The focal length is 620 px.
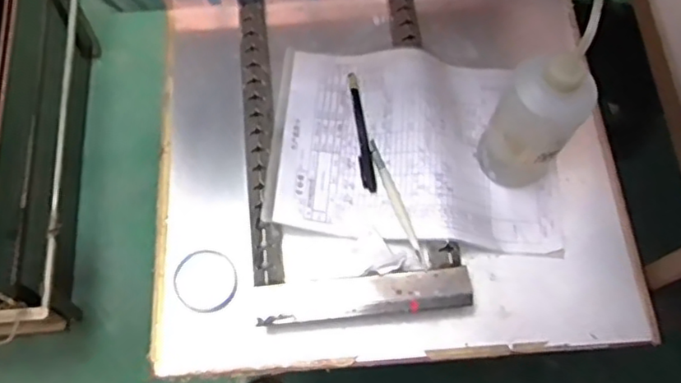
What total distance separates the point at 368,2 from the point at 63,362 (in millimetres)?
769

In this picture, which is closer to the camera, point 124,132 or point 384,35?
point 384,35

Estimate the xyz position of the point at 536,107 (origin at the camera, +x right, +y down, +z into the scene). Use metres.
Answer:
(0.163, -0.070, 0.518)

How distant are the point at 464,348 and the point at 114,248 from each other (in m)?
0.76

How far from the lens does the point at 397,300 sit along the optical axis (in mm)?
553

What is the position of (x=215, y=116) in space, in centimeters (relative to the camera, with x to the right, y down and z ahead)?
(-13.4, -8.1, 66.7)

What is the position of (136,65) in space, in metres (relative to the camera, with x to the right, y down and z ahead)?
(-0.405, -0.251, 1.240)

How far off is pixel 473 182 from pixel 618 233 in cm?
15.2

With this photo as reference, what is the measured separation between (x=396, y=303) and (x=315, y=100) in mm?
236

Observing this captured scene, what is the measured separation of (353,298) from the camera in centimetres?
55.4

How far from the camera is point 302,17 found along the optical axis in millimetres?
714

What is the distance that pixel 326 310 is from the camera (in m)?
0.55

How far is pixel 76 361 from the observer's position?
1.03 m

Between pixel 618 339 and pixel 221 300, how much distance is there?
0.37 m

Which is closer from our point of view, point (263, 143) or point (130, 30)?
point (263, 143)

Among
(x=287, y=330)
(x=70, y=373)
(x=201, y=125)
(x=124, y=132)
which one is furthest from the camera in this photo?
(x=124, y=132)

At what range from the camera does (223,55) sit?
2.245ft

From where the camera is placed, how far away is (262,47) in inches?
26.40

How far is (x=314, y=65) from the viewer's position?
0.68m

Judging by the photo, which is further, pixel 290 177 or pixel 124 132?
pixel 124 132

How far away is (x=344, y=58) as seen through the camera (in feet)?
2.24

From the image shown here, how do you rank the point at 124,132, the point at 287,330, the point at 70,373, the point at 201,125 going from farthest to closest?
the point at 124,132, the point at 70,373, the point at 201,125, the point at 287,330

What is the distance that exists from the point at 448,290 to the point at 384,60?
260mm
